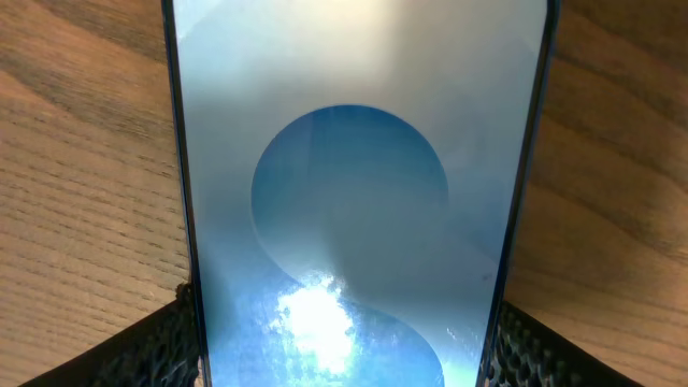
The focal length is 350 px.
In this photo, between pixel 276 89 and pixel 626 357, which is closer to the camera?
pixel 276 89

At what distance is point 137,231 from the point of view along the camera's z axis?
87 millimetres

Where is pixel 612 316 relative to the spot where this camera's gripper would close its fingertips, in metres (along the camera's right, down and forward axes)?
(0.074, 0.000, 0.000)

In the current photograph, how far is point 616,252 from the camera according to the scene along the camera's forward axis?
3.51 inches

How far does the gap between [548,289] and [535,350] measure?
0.091 ft

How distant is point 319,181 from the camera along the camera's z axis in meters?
0.076

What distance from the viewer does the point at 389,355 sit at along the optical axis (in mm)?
87

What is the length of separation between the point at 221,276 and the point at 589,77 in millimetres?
94

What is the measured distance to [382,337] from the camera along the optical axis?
0.281ft

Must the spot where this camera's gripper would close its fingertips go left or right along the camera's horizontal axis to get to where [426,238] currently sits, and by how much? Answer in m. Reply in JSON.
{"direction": "right", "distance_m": 0.019}

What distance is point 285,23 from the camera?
0.067 metres

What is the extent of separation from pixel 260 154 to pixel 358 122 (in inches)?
0.86

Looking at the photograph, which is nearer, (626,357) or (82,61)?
(82,61)

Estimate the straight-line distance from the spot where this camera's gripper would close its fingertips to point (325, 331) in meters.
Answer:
0.011

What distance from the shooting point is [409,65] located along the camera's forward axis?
69 millimetres

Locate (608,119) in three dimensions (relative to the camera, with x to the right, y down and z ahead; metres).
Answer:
(0.060, -0.017, 0.079)

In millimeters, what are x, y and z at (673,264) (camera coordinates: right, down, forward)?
(85, 19, 90)

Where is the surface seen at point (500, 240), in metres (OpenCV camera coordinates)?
(0.035, 0.011, 0.080)

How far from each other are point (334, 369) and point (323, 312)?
0.017 metres

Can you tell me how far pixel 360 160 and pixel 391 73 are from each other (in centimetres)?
1.9

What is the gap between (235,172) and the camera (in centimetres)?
7.5

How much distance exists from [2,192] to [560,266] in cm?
14.1

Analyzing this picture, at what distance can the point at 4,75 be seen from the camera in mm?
76
